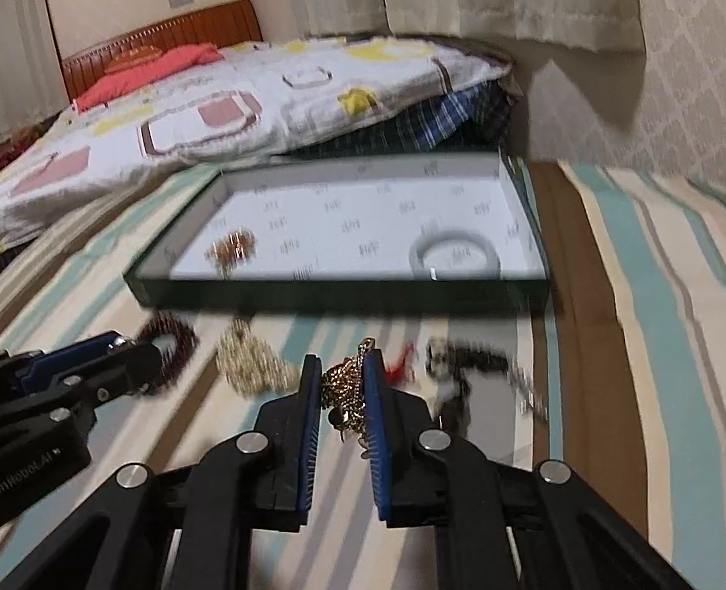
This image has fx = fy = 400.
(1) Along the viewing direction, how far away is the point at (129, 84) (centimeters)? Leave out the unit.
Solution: 160.0
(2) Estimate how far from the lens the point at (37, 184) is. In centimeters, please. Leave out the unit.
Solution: 53.9
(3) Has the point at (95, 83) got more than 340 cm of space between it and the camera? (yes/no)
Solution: No
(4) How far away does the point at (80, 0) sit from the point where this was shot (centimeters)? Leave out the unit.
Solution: 146.1
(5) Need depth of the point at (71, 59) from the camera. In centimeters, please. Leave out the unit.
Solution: 164.6
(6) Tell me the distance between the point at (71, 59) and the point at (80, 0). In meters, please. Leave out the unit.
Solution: 0.418
